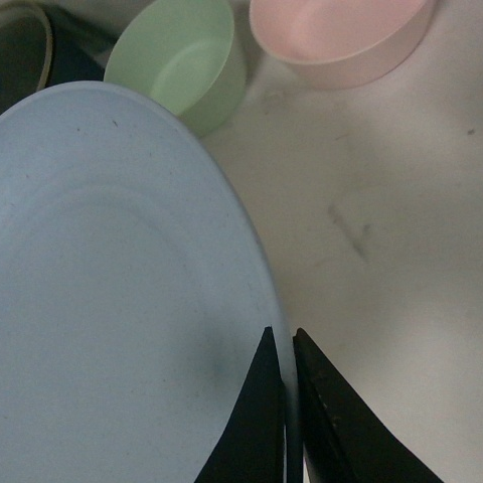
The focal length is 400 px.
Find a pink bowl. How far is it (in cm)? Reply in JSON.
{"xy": [340, 34], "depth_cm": 28.5}
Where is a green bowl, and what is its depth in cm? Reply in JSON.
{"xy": [179, 60], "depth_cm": 34.6}
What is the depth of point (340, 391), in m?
0.075
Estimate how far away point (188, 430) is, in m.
0.121
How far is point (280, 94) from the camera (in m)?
0.303
